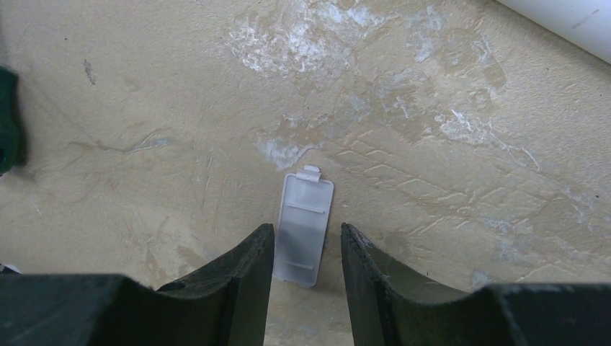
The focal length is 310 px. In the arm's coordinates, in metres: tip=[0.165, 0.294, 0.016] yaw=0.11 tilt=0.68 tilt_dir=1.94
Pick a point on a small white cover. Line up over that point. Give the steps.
Small white cover: pixel (308, 190)
Going straight down, the gripper lands at: (309, 228)
Offset right in the image ≈ -0.001 m
Offset up in the image ≈ 0.019 m
Image right, in the arm's axes = (cos(yaw), sin(yaw)) = (cos(0.11), sin(0.11)) = (0.994, 0.110)
Image up, in the arm's axes = (-sin(yaw), cos(yaw)) = (-0.110, 0.994)
Move = offset right × image right + offset up × image up = -0.001 × (0.994, 0.110) + 0.019 × (-0.110, 0.994) = (-0.003, 0.019) m
Target = tip + move = (0.165, 0.294) + (-0.003, 0.019) = (0.162, 0.313) m
Distance to move = √((-0.003)² + 0.019²) = 0.019 m
Already lined up (within 0.02 m)? 0.019 < 0.02, so yes
